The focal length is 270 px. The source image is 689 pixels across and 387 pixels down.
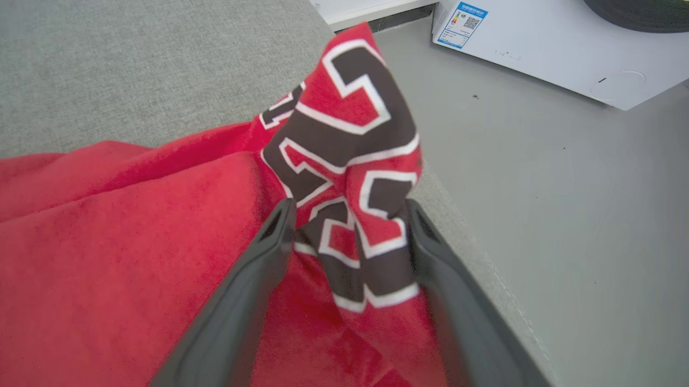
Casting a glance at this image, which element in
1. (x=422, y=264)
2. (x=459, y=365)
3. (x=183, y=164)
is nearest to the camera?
(x=459, y=365)

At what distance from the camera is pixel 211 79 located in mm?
153

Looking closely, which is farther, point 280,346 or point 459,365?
point 280,346

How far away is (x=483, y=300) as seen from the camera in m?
0.066

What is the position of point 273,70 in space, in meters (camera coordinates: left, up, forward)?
(0.045, 0.077, 0.167)

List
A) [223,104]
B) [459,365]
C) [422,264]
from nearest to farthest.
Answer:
[459,365] → [422,264] → [223,104]

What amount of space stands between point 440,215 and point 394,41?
633mm

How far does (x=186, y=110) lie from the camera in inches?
5.56

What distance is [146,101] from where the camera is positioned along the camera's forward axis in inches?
5.45

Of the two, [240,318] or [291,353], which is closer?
[240,318]

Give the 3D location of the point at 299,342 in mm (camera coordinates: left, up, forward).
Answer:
(17, -58, 100)

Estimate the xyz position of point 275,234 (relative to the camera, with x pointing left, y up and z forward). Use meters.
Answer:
(0.022, -0.014, 0.086)

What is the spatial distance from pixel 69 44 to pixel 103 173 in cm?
11.0

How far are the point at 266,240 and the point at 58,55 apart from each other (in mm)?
176

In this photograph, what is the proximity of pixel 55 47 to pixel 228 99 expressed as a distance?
107 mm

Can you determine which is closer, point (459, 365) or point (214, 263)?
point (459, 365)

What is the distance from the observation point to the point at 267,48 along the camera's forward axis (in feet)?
0.572

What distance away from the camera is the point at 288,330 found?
10.0cm

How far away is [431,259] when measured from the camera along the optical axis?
77 millimetres

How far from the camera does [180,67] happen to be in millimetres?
152

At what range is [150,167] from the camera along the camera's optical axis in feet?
0.359
